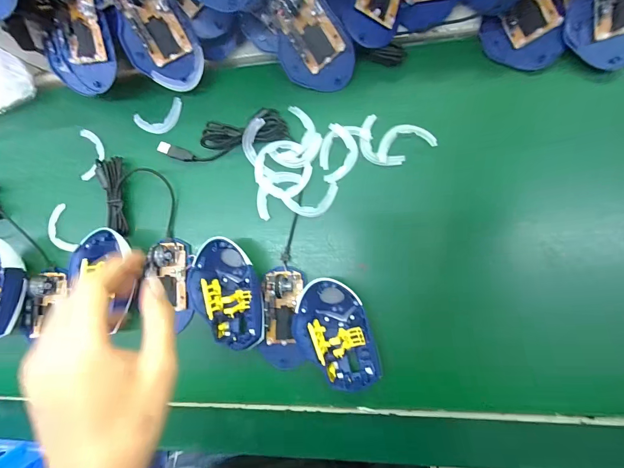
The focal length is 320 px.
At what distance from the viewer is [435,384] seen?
0.405 metres

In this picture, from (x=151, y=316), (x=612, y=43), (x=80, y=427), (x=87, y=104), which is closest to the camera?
(x=80, y=427)

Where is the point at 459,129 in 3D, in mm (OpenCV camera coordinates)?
(191, -136, 416)

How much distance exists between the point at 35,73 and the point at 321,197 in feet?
1.328

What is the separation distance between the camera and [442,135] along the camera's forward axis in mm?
432

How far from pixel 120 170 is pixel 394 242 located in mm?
382

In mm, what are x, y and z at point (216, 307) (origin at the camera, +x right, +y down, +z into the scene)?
(-107, 82, 358)

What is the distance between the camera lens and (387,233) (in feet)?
1.625

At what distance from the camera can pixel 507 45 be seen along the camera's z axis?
1.094 ft

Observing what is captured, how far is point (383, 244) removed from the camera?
1.629 feet

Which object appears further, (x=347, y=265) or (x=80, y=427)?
(x=347, y=265)

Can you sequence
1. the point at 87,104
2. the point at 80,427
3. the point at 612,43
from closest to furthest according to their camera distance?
the point at 80,427, the point at 612,43, the point at 87,104

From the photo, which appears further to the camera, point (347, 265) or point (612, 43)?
point (347, 265)

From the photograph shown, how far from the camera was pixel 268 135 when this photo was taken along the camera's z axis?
360 millimetres

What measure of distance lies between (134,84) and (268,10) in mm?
203

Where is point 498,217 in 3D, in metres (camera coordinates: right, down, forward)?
(0.224, -0.020, 0.385)

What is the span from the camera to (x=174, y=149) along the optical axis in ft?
1.267

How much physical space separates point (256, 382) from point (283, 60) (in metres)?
0.414

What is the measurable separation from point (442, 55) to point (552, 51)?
10.6cm

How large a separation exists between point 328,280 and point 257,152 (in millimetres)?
169

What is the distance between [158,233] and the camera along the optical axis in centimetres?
41.9

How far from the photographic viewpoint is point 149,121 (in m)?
0.395

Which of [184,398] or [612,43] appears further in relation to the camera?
[184,398]
